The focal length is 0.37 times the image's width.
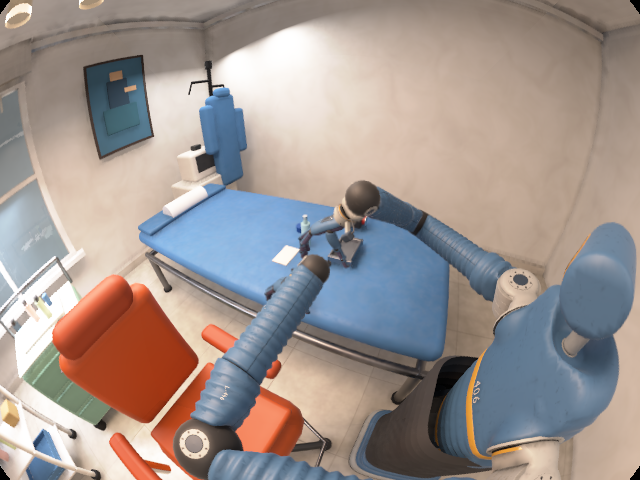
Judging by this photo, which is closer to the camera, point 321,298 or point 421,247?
point 321,298

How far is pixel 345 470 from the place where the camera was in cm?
88.8

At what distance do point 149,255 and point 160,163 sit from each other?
1408mm

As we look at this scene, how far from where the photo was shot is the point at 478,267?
56.6cm

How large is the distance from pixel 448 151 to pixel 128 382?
2.71 metres

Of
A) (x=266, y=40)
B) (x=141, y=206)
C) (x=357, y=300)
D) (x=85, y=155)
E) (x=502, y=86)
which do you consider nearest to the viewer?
(x=357, y=300)

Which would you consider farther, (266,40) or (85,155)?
(266,40)

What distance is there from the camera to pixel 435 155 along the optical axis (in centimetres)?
209.2

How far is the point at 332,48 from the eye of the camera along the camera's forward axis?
73.94 inches

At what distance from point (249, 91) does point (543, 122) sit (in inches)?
132.72

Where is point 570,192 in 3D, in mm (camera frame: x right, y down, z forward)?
(2692, -510, 1465)

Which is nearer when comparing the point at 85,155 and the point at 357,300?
the point at 357,300

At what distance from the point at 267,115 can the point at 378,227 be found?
2.08 m

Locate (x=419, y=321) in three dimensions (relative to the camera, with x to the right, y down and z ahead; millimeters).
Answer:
(455, 372, 970)

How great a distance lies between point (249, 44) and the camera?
6.997ft

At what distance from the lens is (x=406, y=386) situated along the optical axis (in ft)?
3.51

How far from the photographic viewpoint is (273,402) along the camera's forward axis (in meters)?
0.57

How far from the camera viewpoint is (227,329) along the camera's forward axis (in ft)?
5.75

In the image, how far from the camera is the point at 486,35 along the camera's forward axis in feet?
3.83

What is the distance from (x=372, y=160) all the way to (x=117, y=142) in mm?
2884

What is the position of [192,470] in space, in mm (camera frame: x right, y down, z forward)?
(-180, 325, 182)

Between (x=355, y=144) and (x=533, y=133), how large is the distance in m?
1.94

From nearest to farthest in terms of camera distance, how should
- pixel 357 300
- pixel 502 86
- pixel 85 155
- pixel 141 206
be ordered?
1. pixel 357 300
2. pixel 502 86
3. pixel 85 155
4. pixel 141 206
